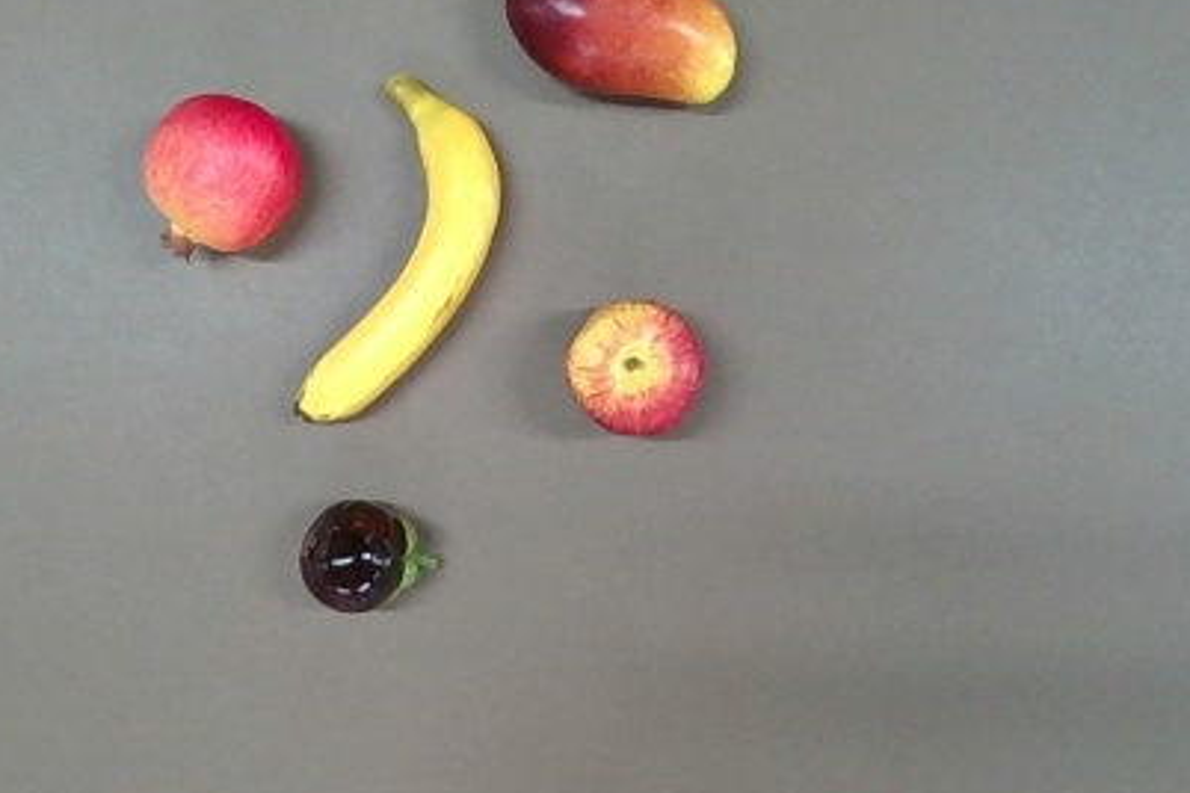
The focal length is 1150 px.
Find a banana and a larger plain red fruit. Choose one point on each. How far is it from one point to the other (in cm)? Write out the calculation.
Banana: at (404, 324), depth ≈ 60.9 cm
Larger plain red fruit: at (620, 25), depth ≈ 56.5 cm
Gap in the image plane ≈ 17.8 cm
Depth gap = 60.9 - 56.5 = 4.4 cm
Total distance = √(gap in the image plane² + depth gap²) = √(17.8² + 4.4²) = 18.3 cm
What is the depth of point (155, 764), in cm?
69.3
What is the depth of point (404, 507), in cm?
66.2
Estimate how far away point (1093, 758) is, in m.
0.660
